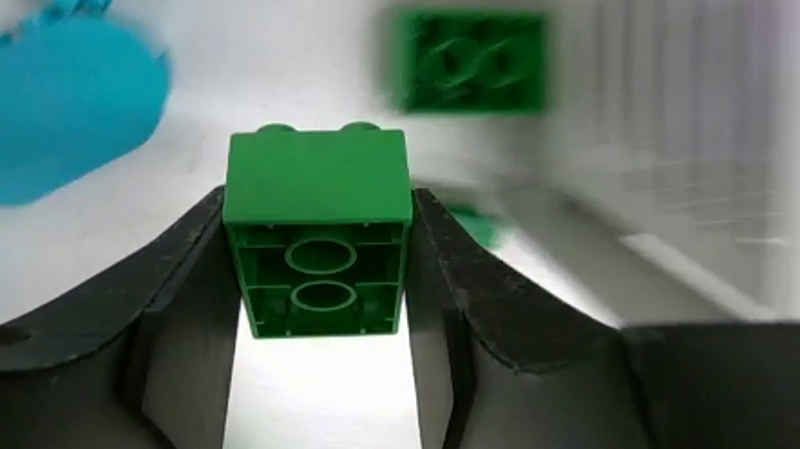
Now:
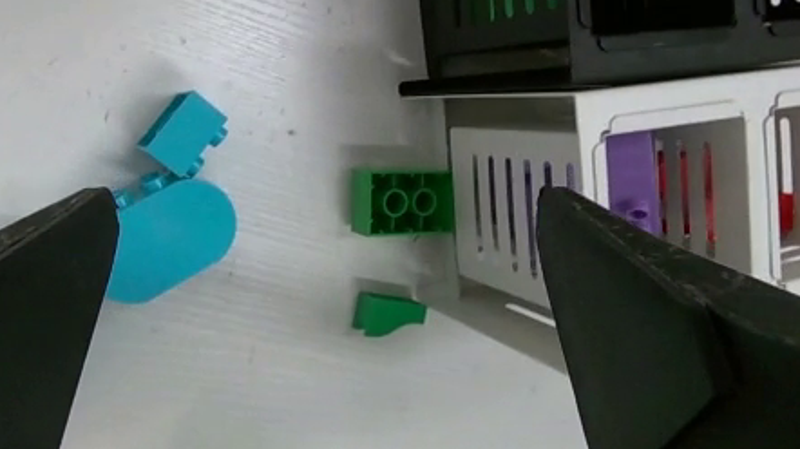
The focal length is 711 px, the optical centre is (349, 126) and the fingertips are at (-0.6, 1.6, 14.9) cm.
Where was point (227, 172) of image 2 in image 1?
[180, 11]
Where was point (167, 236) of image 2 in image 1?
[48, 104]
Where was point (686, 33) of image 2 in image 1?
out of view
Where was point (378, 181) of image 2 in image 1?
[425, 27]
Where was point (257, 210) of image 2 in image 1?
[226, 72]
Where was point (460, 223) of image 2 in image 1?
[566, 98]
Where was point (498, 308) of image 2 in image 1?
[608, 240]
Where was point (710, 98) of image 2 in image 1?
out of view
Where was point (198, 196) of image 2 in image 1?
[97, 43]
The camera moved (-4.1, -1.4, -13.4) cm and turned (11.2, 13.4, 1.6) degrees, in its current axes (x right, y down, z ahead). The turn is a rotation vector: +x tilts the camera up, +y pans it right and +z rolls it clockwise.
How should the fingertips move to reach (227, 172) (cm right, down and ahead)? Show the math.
Match in image 1: (180, 11)
Lens distortion: small
Without the rotation = (180, 11) rotated by (-11.2, -13.4, -1.6) degrees = (-8, 155)
Disparity in x = -8 − 227 = -235 px
Pixels from centre = -8 − 349 = -357 px
Depth = (focal length × move right − pixels from centre × move ahead) / disparity = (711 × (-4.1) − (-357) × (-13.4)) / (-235) = (-2915.1 − 4783.8) / (-235) = -7698.9 / (-235) = 32.8 cm
Right of the camera = (x − centre x) × depth / focal length = (227 − 349) × 32.8 / 711 = -5.6 cm
Down from the camera = (y − centre y) × depth / focal length = (172 − 126) × 32.8 / 711 = 2.1 cm
From the fingertips = (right, down, depth) − fingertips = (-5.6, 2.1, 32.8) − (-0.6, 1.6, 14.9) = (-5.0, 0.5, 17.9) cm
Would closing now pinch that exact spot? no
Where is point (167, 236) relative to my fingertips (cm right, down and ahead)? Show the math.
Match in image 1: (48, 104)
Lens distortion: small
Without the rotation = (48, 104) rotated by (-11.2, -13.4, -1.6) degrees = (-180, 264)
Disparity in x = -180 − 167 = -347 px
Pixels from centre = -180 − 349 = -529 px
Depth = (focal length × move right − pixels from centre × move ahead) / disparity = (711 × (-4.1) − (-529) × (-13.4)) / (-347) = (-2915.1 − 7088.6) / (-347) = -10003.7 / (-347) = 28.8 cm
Right of the camera = (x − centre x) × depth / focal length = (167 − 349) × 28.8 / 711 = -7.4 cm
Down from the camera = (y − centre y) × depth / focal length = (236 − 126) × 28.8 / 711 = 4.5 cm
From the fingertips = (right, down, depth) − fingertips = (-7.4, 4.5, 28.8) − (-0.6, 1.6, 14.9) = (-6.8, 2.9, 13.9) cm
Would closing now pinch that exact spot? no
